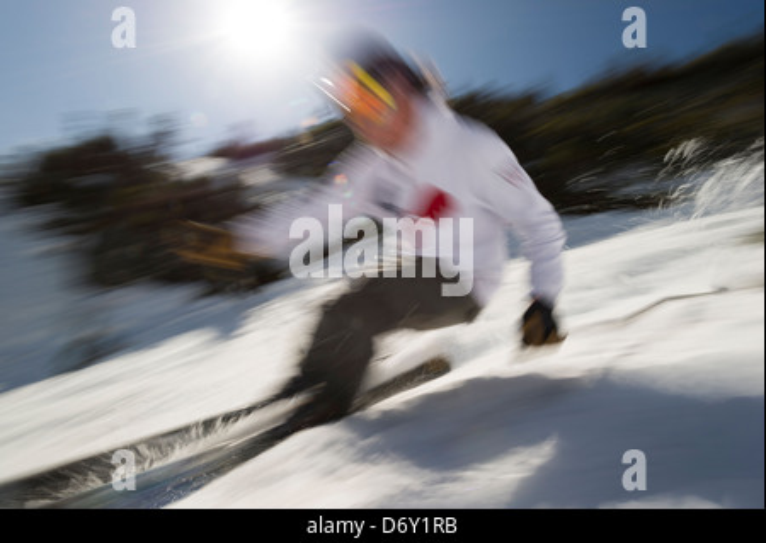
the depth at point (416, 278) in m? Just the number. 1.96
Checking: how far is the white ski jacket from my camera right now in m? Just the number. 1.92
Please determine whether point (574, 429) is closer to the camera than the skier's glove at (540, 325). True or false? True
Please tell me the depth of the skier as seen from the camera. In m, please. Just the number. 1.93
